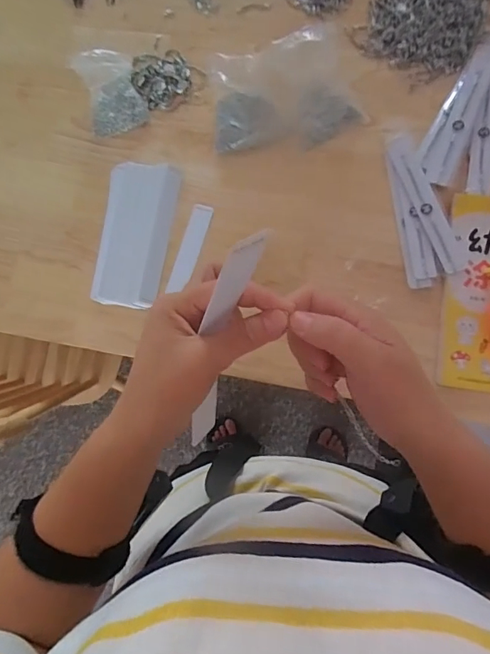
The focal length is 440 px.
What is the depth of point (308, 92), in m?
0.586
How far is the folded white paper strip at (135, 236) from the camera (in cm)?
62.2
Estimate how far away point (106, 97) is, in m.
0.628
